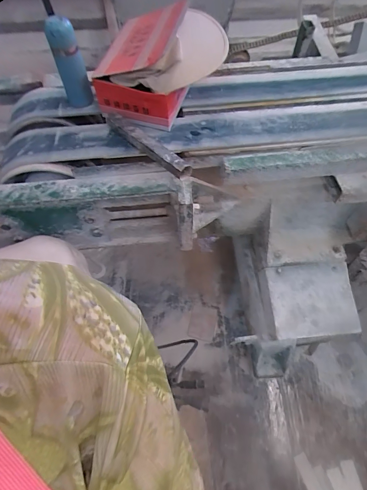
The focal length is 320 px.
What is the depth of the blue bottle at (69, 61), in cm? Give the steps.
Opposite edges: (54, 14), (85, 106)
Real size ≈ 23.2 cm
Size in pixels = √((85 - 54)² + (106 - 14)²) = 97 px
Distance from the camera = focal length × real size / size in pixels = 320 × 23.2 / 97 = 76.5 cm
